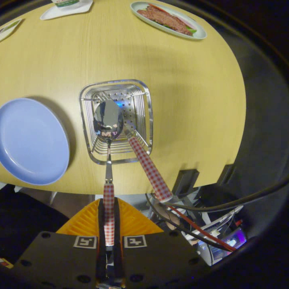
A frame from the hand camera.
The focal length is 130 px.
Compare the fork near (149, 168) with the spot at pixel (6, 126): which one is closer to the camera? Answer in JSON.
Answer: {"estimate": "fork near (149, 168)"}
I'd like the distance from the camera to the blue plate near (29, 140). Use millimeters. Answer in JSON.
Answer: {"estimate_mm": 194}
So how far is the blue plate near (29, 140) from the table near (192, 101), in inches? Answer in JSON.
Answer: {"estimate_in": 14.1}
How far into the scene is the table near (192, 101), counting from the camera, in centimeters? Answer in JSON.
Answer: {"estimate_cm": 25.6}
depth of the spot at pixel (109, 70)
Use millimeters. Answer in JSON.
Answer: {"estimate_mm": 197}
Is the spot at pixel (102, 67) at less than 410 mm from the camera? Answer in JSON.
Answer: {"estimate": true}
